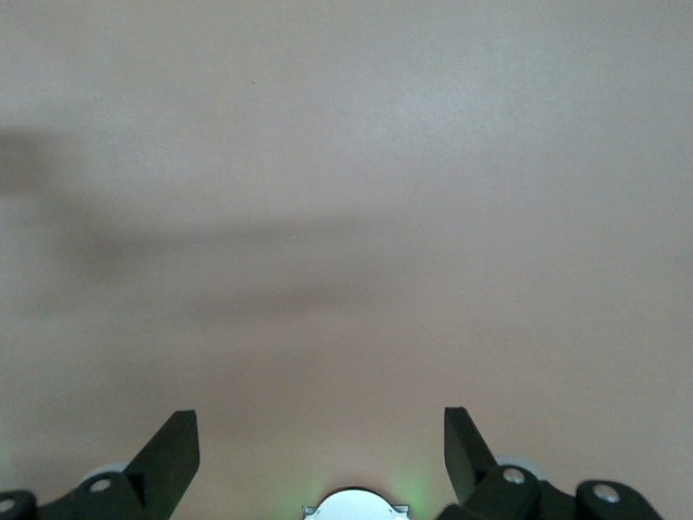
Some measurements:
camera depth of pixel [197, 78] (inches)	22
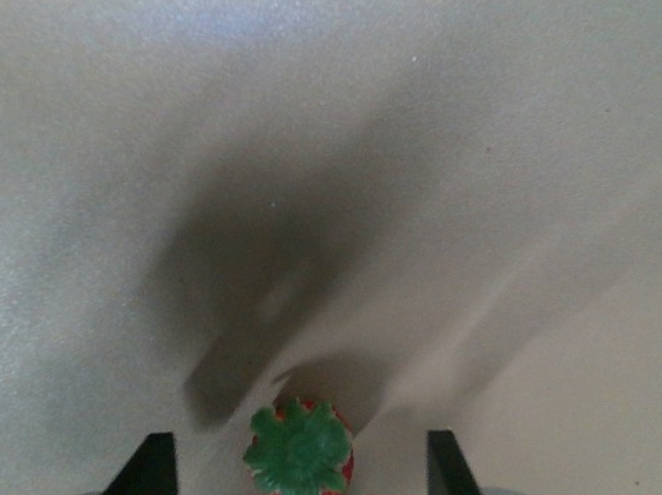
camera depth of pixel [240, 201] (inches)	5
